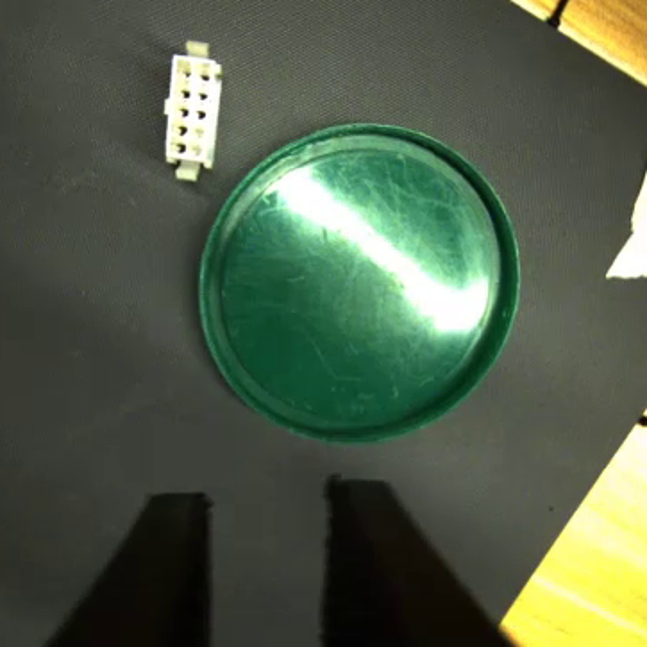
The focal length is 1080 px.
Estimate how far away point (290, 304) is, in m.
0.26
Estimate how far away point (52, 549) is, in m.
0.28
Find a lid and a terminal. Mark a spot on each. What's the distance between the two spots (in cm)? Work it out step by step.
Lid: at (360, 281), depth ≈ 26.3 cm
Terminal: at (192, 111), depth ≈ 24.7 cm
Gap in the image plane ≈ 5.4 cm
Depth gap = 26.3 - 24.7 = 1.6 cm
Distance = √(gap in the image plane² + depth gap²) = √(5.4² + 1.6²) = 5.6 cm
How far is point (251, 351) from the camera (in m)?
0.27
